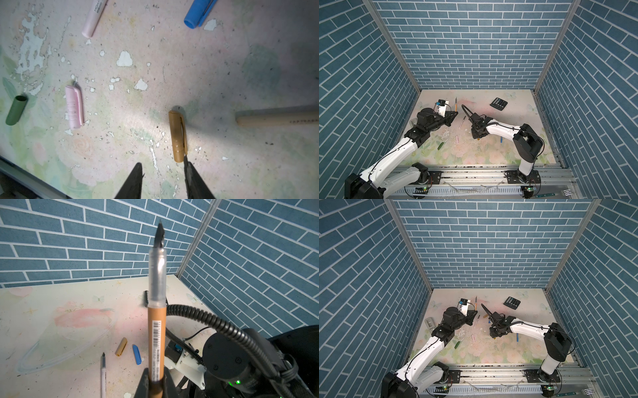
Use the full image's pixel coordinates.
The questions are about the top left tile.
(1) The pink cap near (74,106): how far in front of the fingers, along the direction the hand points (cm)? Reply in plain English.
Solution: About 7.7 cm along the axis.
(2) Looking at the gripper, is the brown cap near (178,136) off to its left or its right? Reply in plain English.
Solution: The answer is right.
(3) what sideways move puts the gripper in line with the pink cap near (74,106) (cm)? Reply in plain English.
Solution: It's 12.0 cm left.
(4) Tell me how much farther the gripper must advance to line up with the brown cap near (178,136). I need it in cm. Reply in plain English.
Solution: I'd say 3.9 cm.
(5) What's the sideways correction so the jaws line up with the tan pen near (276,119) (cm)? Reply in plain English.
Solution: 11.1 cm right, roughly.
(6) Does the TCP fall short of the tan pen near (276,119) after 1 cm along its heading? (yes/no)
Solution: Yes
